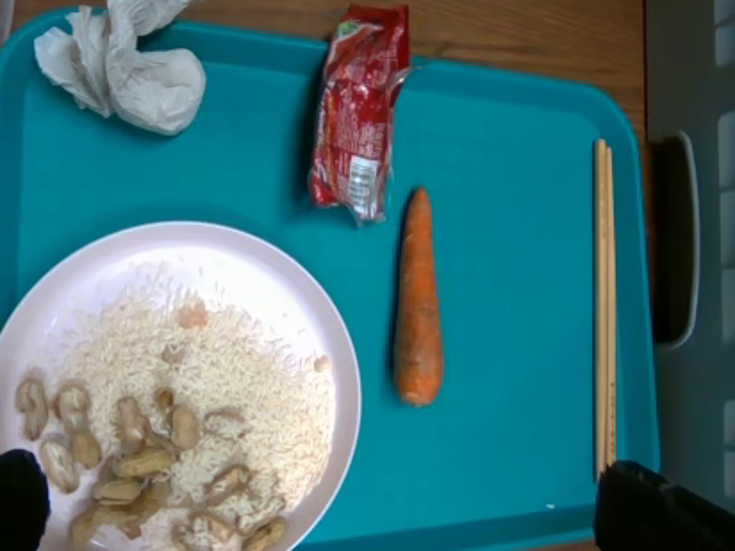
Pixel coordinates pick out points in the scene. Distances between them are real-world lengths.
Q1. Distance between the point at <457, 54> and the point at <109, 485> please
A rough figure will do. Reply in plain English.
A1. Straight line: 13 in.

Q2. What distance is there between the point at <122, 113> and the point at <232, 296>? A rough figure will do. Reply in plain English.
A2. About 4 in apart.

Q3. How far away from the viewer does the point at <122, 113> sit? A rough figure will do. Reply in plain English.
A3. Somewhere near 11 in.

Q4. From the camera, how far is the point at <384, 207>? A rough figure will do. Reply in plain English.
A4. The depth is 14 in.

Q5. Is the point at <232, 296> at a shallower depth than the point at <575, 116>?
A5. Yes

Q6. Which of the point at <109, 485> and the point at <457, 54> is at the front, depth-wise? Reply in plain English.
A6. the point at <109, 485>

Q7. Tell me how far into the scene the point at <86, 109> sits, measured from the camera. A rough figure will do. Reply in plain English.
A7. I'd say 12 in.

